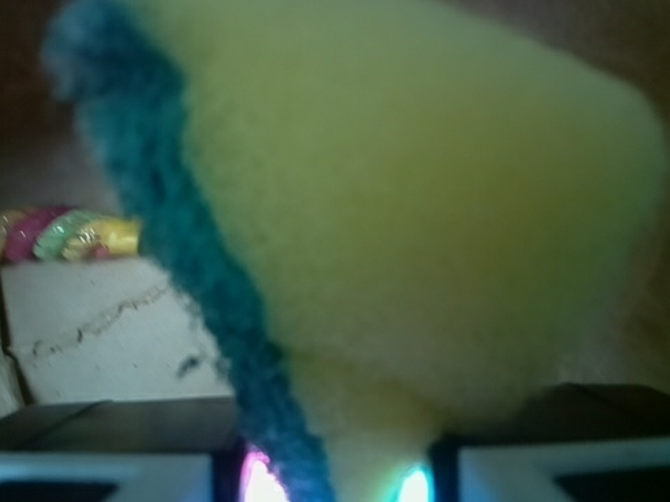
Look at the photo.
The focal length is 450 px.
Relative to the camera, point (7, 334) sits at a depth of 15 cm.
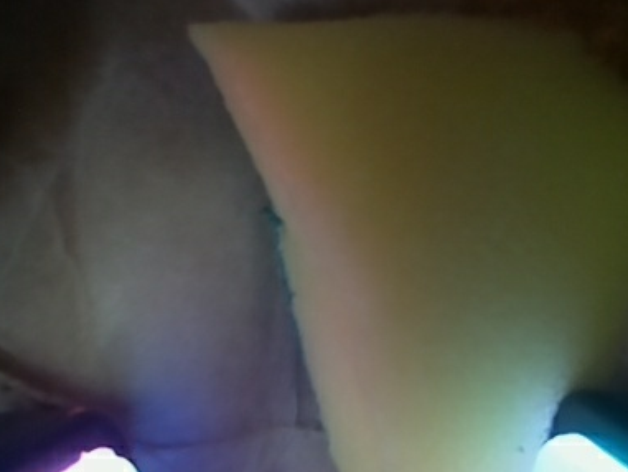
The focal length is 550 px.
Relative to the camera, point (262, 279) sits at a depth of 8 cm.
